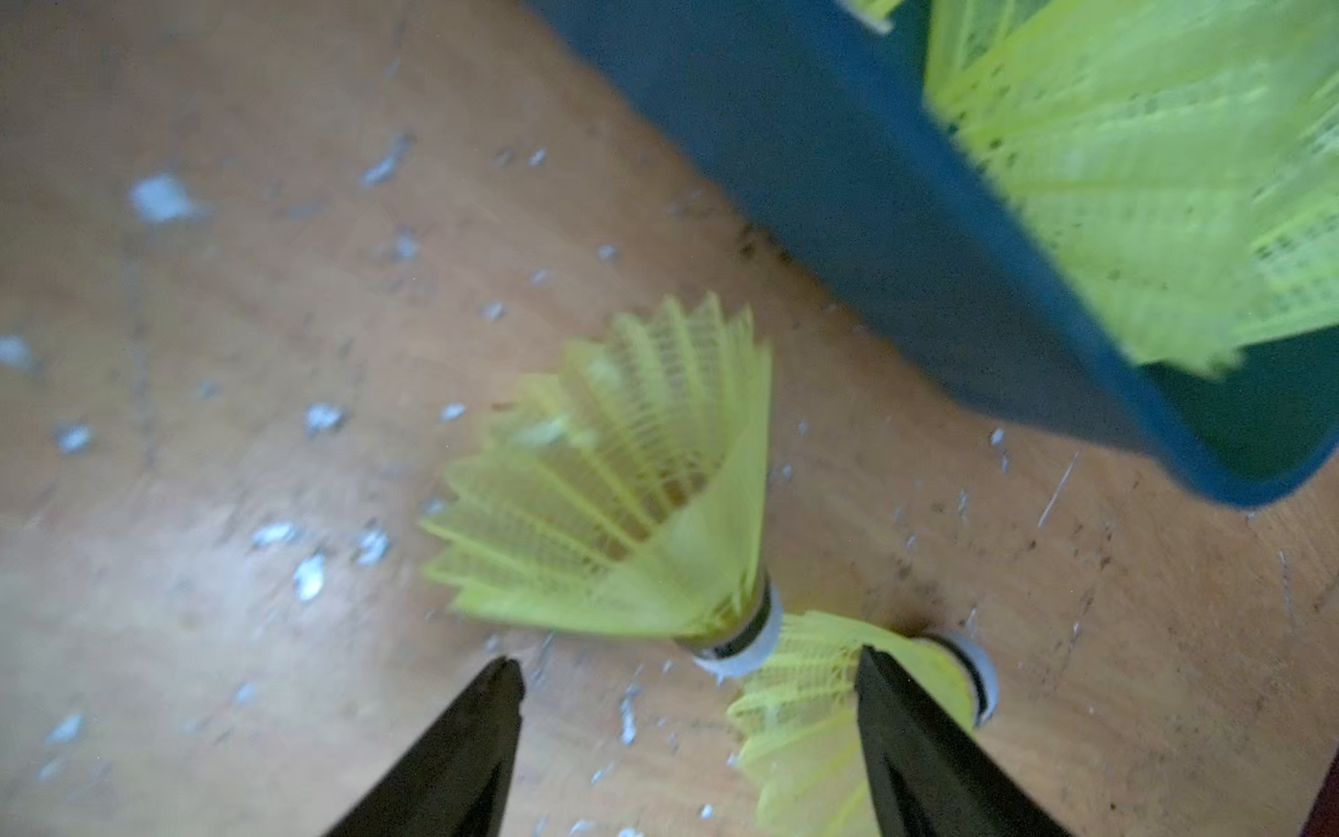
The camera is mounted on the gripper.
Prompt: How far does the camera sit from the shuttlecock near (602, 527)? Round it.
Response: 11 cm

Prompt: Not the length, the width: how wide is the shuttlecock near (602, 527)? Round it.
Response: 8 cm

